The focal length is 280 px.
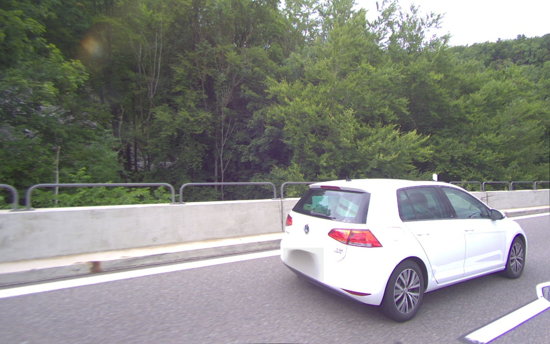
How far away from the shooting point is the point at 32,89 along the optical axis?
1080 centimetres

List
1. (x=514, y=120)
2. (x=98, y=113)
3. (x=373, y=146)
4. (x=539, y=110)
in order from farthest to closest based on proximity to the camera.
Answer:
(x=514, y=120), (x=539, y=110), (x=98, y=113), (x=373, y=146)

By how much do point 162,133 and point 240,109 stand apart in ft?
17.3

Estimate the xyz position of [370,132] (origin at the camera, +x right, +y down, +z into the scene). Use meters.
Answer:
(4.40, -1.86, 13.24)

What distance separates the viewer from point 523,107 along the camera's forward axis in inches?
809

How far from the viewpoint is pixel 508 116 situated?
850 inches

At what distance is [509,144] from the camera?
737 inches

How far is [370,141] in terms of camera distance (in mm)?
12710

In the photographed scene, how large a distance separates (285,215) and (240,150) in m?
16.2

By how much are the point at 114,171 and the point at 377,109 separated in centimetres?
1289

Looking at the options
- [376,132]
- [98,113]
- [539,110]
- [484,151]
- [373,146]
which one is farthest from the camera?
[539,110]

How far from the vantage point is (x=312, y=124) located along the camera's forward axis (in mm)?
14517

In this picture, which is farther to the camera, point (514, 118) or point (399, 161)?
point (514, 118)

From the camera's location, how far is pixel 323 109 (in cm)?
1200

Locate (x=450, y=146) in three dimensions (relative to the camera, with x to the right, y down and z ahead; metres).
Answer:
(11.00, -1.70, 17.92)

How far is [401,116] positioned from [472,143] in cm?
468

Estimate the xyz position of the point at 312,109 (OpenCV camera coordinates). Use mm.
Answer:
(1521, -2696, 12269)

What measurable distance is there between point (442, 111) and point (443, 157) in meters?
4.02

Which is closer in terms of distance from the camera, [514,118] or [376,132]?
[376,132]

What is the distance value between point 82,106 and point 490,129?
26531mm

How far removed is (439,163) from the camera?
56.4 feet

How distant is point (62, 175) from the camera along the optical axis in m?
12.0

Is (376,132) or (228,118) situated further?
(228,118)
